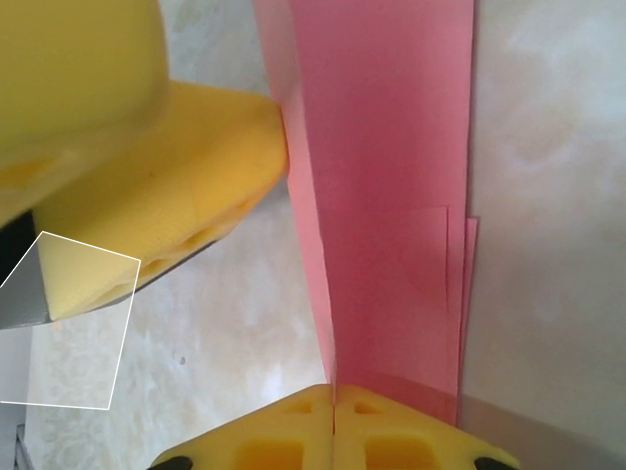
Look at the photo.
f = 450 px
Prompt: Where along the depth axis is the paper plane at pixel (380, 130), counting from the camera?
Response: 9.7 cm.

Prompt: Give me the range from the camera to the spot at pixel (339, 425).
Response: 7.2 cm.

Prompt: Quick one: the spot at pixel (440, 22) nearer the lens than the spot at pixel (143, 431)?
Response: Yes.

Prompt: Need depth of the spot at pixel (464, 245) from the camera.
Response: 8.7 cm.

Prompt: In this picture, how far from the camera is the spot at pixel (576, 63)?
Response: 7.5 cm.

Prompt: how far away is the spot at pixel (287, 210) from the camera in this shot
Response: 14.0 cm.

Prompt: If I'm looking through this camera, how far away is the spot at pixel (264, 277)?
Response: 14.7 cm.

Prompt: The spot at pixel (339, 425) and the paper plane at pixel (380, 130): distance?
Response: 6.0 cm.

